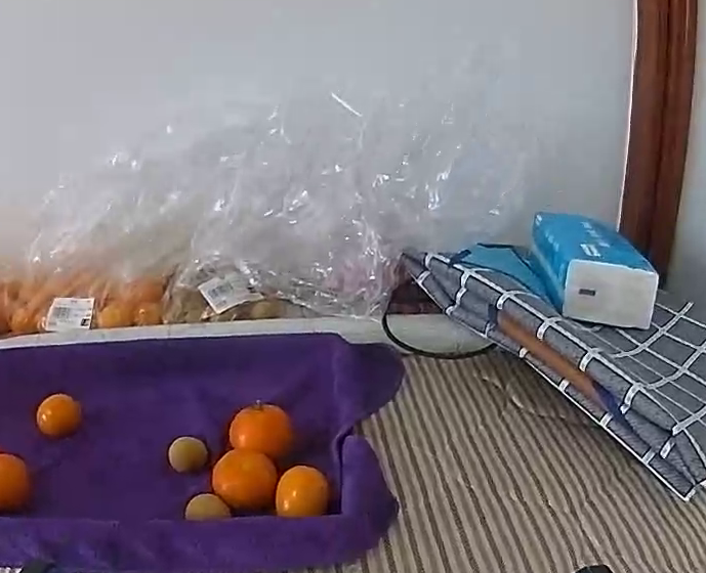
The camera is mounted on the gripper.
Q1. Give a pixel on the purple towel, and its distance along the optical axis in centimetres.
A1. (122, 533), 32 centimeters

Q2. Tell me the distance between the surface at (511, 452) and the surface at (58, 17). Round it.
A2. 58 centimeters

Q3. So how far away from us is the blue box in this picture? Round it.
A3. 52 centimeters

Q4. Work out how far the surface at (491, 301) is from the camera's viewpoint. Round it.
A4. 50 centimeters

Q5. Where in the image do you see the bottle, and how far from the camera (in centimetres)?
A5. I don't see a bottle.

